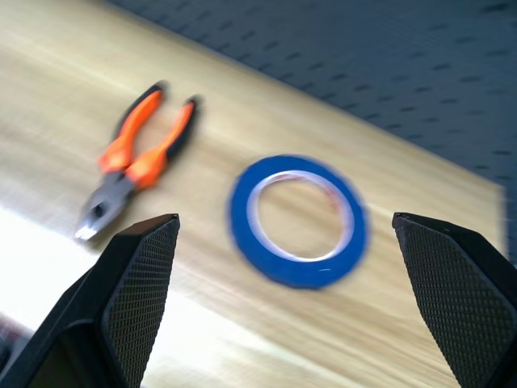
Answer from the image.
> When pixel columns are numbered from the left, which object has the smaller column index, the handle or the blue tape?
the handle
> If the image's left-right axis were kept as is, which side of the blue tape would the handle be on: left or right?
left
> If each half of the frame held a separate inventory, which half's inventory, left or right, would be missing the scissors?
right
